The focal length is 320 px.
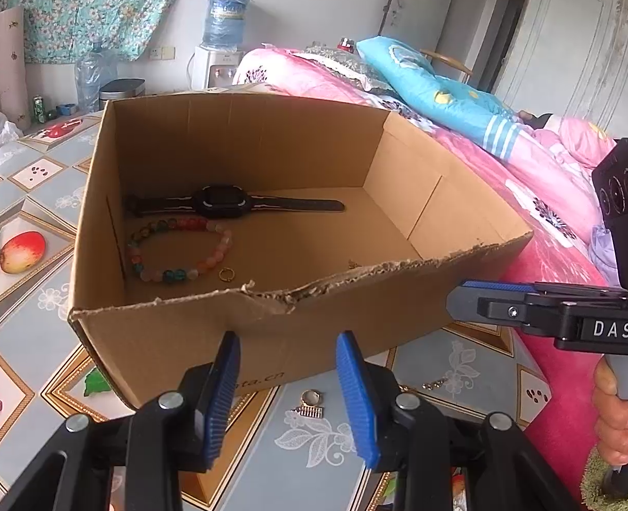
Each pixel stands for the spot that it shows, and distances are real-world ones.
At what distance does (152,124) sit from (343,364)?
0.819 feet

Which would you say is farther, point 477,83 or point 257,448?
point 477,83

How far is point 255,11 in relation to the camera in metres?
1.61

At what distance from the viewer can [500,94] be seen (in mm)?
2126

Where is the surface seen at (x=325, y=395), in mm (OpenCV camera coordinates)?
(9, 94, 198)

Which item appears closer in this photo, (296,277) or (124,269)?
(124,269)

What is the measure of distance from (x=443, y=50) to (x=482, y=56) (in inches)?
23.38

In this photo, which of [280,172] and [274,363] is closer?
[274,363]

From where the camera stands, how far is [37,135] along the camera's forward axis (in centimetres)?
32.3

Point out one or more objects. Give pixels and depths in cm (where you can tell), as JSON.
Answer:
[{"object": "small comb-like charm", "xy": [310, 404], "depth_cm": 19.1}, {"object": "cardboard box", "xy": [191, 341], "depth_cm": 11.4}, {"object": "black watch", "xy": [227, 199], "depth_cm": 29.1}, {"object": "beaded bracelet", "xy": [180, 248]}, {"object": "small gold ring", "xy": [226, 274]}]

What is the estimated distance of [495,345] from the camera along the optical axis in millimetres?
271

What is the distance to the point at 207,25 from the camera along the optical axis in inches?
58.13

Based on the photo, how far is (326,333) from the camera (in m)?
0.16

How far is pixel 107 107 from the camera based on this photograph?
0.603 feet

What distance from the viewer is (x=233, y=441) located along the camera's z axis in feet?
0.53

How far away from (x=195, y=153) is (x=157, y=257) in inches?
4.17

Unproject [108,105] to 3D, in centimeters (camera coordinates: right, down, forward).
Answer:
(-15.4, -11.8, 18.5)

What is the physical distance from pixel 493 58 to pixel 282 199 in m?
3.59
